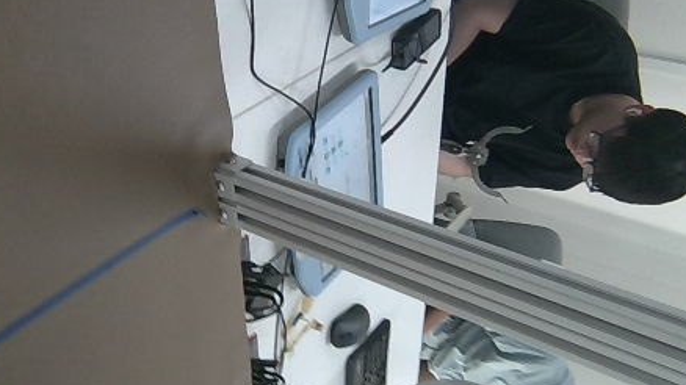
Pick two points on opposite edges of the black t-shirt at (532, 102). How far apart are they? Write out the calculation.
Real size ≈ 40.0 cm
Edge pixels: (489, 151), (611, 16)
Size in the image = √((611 − 489)² + (151 − 16)²) = 182 px
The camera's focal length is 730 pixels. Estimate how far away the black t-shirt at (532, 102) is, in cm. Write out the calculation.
Depth = focal length × real size / size in the image = 730 × 40.0 / 182 = 160.4 cm
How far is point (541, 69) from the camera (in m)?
1.607
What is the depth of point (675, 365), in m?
0.490
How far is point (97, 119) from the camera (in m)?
0.552
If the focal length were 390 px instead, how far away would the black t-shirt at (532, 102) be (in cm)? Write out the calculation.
Depth = focal length × real size / size in the image = 390 × 40.0 / 182 = 85.7 cm
